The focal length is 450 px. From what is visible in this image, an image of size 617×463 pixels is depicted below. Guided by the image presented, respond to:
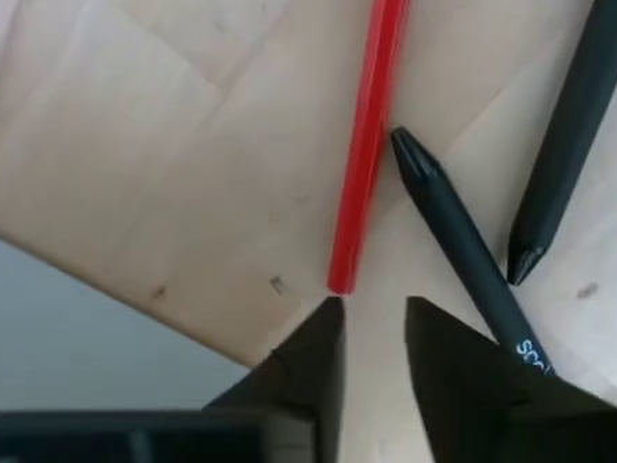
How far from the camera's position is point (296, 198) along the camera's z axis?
0.107 metres

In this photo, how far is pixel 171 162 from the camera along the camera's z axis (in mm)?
107

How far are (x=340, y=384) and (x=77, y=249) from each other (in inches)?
3.07

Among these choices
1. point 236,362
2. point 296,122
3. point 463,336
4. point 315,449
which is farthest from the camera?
point 236,362

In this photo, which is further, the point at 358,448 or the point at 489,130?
the point at 358,448

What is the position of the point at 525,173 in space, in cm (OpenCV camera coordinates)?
(5.0, -1.3, 9.9)

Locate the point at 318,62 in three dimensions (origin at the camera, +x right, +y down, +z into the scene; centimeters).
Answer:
(0.2, -3.5, 9.5)

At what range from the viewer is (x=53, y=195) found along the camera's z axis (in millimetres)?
114

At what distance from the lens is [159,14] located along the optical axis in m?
0.095

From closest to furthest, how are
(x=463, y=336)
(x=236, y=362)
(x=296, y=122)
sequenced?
(x=463, y=336) → (x=296, y=122) → (x=236, y=362)

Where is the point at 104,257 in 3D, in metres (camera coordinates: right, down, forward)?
(-0.053, 0.007, 0.119)

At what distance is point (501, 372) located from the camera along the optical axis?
0.065 metres

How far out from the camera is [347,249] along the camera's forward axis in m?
0.106

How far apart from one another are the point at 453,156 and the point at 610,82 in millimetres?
35

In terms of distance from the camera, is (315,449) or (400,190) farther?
(400,190)

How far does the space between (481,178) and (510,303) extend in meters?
0.033

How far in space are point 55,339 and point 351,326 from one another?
84 millimetres

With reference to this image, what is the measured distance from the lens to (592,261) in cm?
10.6

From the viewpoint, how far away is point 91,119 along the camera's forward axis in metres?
0.105

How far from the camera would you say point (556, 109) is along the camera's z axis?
0.093m

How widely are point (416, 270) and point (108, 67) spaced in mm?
85

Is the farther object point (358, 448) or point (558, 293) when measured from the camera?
point (358, 448)

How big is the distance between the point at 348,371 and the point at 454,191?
60mm
